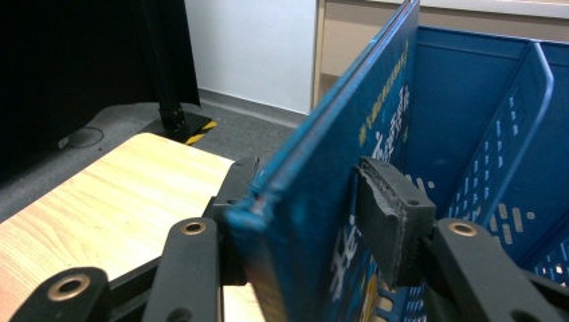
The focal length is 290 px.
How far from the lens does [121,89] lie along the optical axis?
5.169 ft

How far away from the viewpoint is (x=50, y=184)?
4.345 ft

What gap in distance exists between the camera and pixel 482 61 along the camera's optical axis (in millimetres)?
206

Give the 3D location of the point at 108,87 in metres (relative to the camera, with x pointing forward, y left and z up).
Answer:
(1.523, 0.922, 0.389)

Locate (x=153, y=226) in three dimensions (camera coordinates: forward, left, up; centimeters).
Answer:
(41.2, 18.4, -9.2)

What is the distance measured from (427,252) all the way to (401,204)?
0.041 feet

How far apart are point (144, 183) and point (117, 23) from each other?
1.259 meters

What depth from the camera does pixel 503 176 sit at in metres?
0.155

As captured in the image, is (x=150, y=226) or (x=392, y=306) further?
(x=150, y=226)

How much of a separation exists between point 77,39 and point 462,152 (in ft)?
5.199

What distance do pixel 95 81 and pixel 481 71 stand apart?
1.682m

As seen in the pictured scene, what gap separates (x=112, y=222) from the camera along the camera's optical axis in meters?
0.417

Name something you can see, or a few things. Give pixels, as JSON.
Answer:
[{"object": "blue book", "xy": [322, 173]}]

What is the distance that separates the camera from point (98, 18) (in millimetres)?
1313

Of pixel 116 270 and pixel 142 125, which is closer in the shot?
pixel 116 270

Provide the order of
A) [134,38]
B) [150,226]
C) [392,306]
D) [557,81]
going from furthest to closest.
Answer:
[134,38], [150,226], [392,306], [557,81]

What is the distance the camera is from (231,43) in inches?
61.81

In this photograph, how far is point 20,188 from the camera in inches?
51.34
